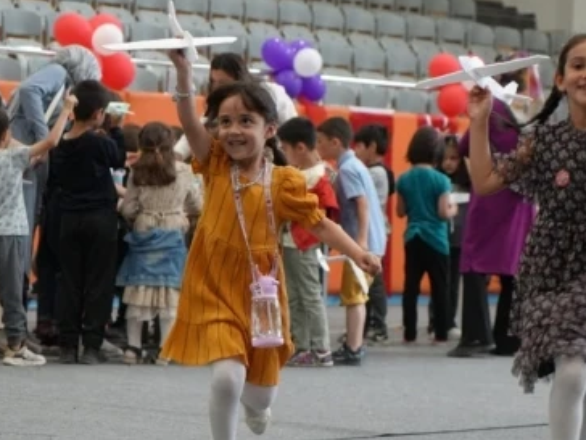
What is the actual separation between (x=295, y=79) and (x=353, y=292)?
3.46m

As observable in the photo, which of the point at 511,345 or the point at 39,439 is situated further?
the point at 511,345

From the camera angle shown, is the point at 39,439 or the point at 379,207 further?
the point at 379,207

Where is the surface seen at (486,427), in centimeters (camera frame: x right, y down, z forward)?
(77, 83, 644)

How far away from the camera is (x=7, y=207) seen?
8129 millimetres

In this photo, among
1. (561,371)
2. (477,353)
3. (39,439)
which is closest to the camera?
(561,371)

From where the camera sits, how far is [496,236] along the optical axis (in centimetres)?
931

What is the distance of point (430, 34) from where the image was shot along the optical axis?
19.7 metres

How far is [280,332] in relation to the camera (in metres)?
4.72

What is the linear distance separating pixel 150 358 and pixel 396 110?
25.4 ft

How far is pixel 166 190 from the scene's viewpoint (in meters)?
8.60

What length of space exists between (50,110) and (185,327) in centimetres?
440

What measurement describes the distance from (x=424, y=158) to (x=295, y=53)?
85.1 inches

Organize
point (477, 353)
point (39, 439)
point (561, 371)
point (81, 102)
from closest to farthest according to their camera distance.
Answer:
point (561, 371)
point (39, 439)
point (81, 102)
point (477, 353)

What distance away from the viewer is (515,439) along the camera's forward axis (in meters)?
6.11

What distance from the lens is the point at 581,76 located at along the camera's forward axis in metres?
4.59

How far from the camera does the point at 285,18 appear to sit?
18.0 meters

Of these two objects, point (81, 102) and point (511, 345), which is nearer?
point (81, 102)

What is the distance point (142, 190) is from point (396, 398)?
6.57ft

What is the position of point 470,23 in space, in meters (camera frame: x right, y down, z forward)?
(2.24, -2.47, 20.26)

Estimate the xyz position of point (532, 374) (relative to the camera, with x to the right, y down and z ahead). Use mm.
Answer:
(671, 434, 4519)

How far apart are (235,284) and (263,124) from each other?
484mm

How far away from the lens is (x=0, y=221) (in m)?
8.11
